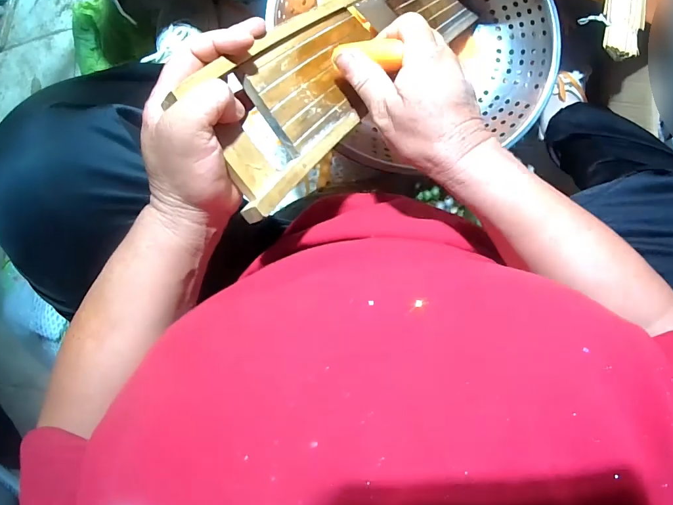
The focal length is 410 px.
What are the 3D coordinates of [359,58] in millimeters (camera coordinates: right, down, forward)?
(11, -135, 260)

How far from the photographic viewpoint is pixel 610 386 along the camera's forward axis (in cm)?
13.4

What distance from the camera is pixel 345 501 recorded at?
125 millimetres

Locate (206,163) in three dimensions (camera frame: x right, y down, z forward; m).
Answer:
(-0.074, -0.048, 0.216)

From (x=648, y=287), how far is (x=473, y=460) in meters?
0.193

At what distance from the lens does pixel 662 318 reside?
0.206 meters

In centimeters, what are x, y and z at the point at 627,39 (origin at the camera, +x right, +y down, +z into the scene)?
(32.0, -25.3, 32.9)

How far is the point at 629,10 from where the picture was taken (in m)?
0.310

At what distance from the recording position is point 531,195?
0.248 metres

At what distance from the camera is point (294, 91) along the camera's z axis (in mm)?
265

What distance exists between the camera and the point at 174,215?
229 mm

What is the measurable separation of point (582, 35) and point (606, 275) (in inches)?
22.28

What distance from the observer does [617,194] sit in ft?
1.037

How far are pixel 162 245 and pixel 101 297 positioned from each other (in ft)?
0.193

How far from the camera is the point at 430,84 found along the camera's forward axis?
0.794ft
